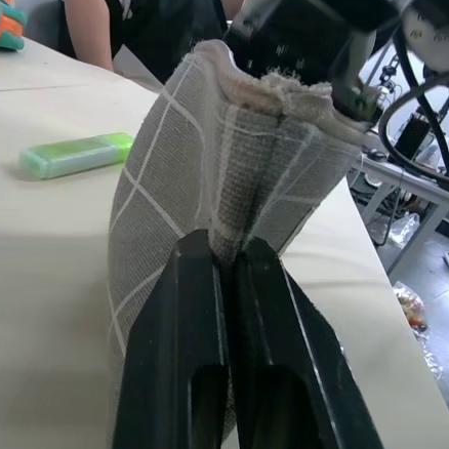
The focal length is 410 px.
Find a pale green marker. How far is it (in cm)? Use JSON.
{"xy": [76, 154], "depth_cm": 27.6}
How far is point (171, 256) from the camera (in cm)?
7.4
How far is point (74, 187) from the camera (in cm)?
27.1
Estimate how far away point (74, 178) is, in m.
0.282
